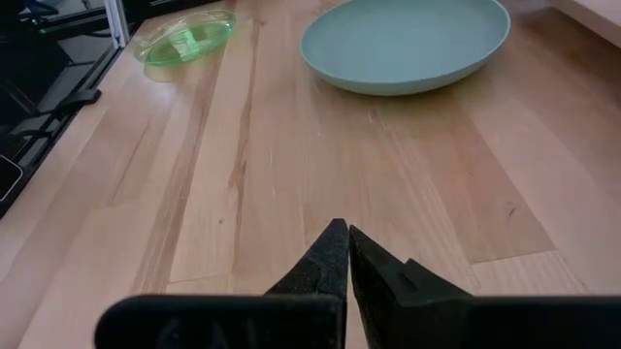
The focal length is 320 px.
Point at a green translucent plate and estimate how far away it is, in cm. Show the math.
Position in the image: (197, 33)
Opposite edges: (134, 56), (235, 22)
Apparent span = √((235 − 134)² + (56 − 22)²) = 107 px
Real span ≈ 16.0 cm
Distance from the camera = focal length × real span / apparent span = 320 × 16.0 / 107 = 47.9 cm
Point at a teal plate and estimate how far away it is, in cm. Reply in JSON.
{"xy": [389, 47], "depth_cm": 33.4}
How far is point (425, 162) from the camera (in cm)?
22.9
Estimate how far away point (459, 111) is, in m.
0.26
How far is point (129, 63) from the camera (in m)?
0.46
